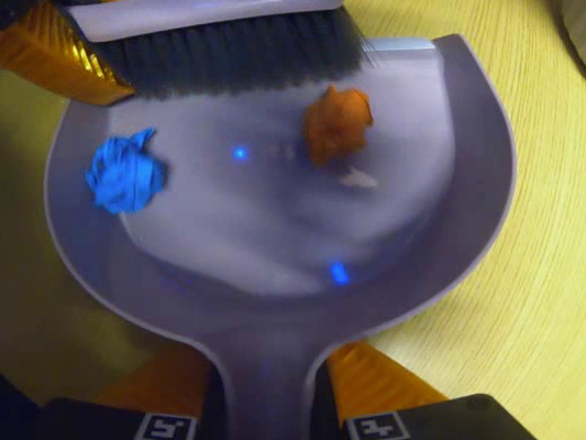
Is the orange paper wad at (336, 122) under 0.6in wide? True or false?
False.
The orange paper wad at (336, 122) is where the blue paper wad at (124, 172) has to end up. Which way does it move, left or right?
Right.
Answer right or left: where is the blue paper wad at (124, 172) relative to the lilac dustpan in the photo?
Left.
Judging by the image, which way, down or up, should the lilac dustpan go to reach the orange paper wad at (336, 122)?
Up.
